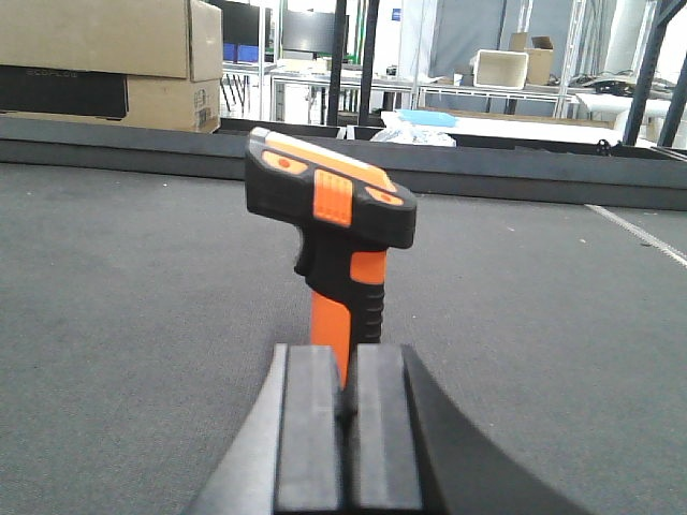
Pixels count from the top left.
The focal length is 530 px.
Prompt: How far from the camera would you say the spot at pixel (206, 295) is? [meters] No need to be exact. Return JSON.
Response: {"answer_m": 0.52}

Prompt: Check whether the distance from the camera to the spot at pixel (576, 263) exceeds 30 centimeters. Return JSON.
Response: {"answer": true}

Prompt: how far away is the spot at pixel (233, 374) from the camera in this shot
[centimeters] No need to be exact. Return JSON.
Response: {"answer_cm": 40}

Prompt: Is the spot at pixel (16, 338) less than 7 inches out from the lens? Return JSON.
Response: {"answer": false}

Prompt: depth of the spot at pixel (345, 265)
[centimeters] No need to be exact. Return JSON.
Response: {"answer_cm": 30}

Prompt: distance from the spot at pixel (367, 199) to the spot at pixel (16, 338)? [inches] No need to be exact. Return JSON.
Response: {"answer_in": 13}

